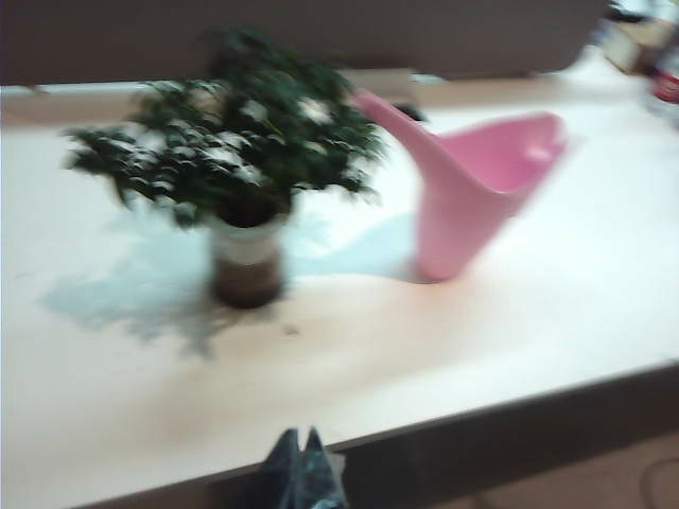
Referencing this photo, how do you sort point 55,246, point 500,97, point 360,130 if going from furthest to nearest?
point 500,97
point 55,246
point 360,130

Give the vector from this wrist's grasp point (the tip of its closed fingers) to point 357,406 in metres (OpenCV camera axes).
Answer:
(0.019, 0.132, 0.446)

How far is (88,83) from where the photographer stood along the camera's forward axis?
2.808ft

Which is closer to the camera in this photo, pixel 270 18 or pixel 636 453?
pixel 270 18

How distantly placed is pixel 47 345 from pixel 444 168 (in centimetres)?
47.9

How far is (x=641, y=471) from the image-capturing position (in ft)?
4.095

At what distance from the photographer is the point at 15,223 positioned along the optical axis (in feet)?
2.135

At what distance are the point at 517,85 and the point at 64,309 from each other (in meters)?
0.987

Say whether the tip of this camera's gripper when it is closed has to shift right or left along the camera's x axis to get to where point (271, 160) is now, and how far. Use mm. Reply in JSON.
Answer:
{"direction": "left", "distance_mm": 54}

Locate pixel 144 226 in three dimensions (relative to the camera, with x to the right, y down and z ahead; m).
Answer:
(-0.285, -0.041, 0.676)

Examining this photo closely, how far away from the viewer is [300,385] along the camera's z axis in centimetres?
54.9

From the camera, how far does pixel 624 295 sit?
2.321 feet

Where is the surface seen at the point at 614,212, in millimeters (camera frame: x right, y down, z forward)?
(457, -74, 831)

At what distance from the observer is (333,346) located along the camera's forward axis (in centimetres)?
58.7

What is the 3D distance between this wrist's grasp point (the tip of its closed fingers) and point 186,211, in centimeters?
34.6

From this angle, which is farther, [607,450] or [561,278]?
[607,450]

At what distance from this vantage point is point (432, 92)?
102.0 cm

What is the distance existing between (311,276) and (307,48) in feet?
1.586

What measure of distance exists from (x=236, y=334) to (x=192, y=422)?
0.370 ft

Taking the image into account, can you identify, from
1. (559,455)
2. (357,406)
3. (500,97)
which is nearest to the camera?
(357,406)

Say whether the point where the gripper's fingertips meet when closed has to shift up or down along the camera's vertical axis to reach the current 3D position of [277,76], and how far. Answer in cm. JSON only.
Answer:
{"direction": "up", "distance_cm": 18.5}

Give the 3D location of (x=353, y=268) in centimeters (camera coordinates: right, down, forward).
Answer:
(0.7, 1.8, 67.4)

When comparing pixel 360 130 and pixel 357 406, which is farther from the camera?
pixel 357 406

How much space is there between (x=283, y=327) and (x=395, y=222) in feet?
0.842

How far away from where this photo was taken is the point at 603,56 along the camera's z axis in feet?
4.116

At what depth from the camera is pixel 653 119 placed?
106.7cm

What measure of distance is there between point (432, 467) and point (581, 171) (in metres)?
0.768
